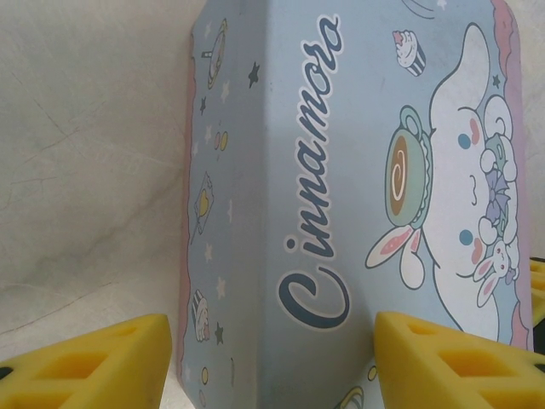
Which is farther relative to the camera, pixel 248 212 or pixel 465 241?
pixel 465 241

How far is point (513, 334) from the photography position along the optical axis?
0.413ft

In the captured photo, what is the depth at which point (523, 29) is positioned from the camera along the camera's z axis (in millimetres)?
311

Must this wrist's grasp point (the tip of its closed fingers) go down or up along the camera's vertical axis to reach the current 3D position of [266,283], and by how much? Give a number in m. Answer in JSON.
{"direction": "up", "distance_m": 0.018}

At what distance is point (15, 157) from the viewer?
0.376 ft

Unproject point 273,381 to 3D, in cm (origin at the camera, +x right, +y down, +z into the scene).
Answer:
(0.1, 3.9, 7.3)

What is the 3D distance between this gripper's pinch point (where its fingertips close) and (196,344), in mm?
34

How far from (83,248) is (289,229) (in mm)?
87

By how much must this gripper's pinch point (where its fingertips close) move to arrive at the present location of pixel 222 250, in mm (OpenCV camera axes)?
(-14, -22, 2)

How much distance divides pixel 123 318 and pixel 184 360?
0.03 metres

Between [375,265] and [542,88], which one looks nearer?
[375,265]

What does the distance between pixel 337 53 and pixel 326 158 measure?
0.095 feet

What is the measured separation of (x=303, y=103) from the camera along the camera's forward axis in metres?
0.08

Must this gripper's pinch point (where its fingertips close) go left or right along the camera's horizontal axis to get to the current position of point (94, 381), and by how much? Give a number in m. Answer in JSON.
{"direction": "left", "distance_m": 0.032}

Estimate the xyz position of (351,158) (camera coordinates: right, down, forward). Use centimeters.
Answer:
(2.2, -1.3, 8.8)

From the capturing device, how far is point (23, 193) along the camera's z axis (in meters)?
0.12

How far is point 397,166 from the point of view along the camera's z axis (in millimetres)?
97

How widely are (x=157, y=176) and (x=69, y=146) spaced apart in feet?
0.11

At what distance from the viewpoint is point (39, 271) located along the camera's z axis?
0.12 m

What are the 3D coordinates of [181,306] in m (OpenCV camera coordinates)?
(-0.034, 0.040, 0.134)

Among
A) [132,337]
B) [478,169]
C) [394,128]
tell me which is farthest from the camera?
[478,169]

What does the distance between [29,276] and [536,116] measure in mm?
408

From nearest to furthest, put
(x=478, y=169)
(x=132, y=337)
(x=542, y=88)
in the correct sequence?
(x=132, y=337), (x=478, y=169), (x=542, y=88)

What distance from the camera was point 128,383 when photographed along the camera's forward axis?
68mm

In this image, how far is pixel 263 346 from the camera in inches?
2.86

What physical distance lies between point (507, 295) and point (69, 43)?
191 mm
